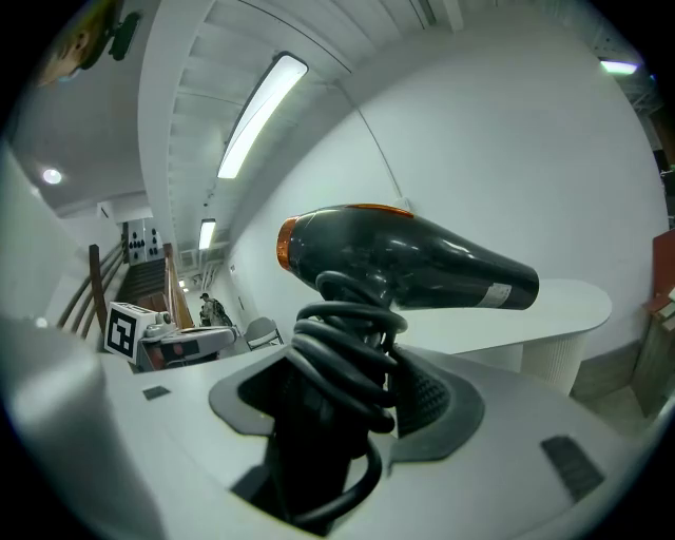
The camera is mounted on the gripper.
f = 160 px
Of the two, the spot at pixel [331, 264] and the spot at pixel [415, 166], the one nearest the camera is the spot at pixel [331, 264].
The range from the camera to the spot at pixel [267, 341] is 193.5 cm.
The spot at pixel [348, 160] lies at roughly 102.1 cm from the camera.
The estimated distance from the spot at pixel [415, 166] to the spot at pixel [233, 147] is 123.6 cm.
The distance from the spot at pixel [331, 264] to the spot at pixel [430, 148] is 103.2 cm.
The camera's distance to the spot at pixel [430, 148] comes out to 69.5 cm.
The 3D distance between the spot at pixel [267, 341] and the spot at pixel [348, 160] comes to 223.4 cm.
